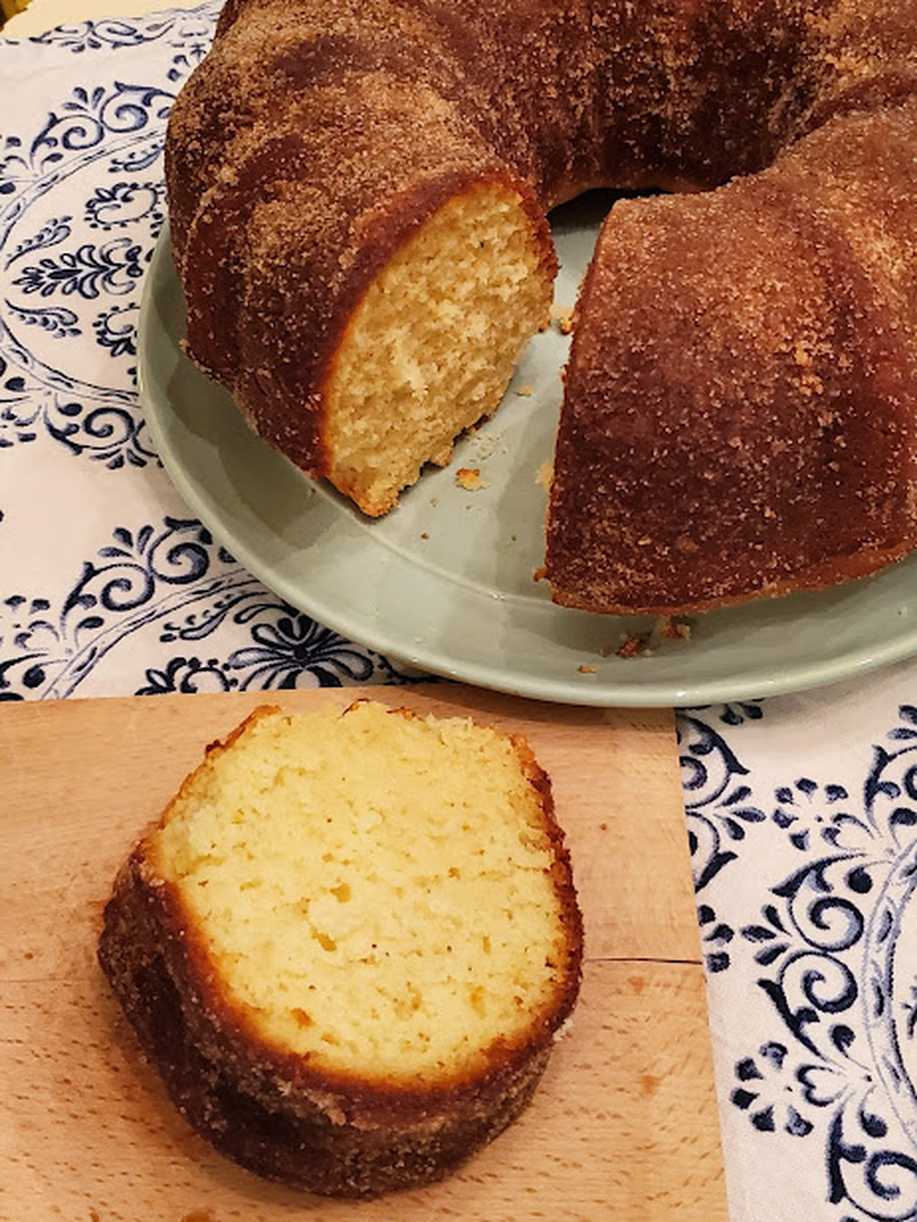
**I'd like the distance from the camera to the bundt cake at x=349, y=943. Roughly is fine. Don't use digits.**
thirteen inches

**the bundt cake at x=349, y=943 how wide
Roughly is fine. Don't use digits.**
three inches

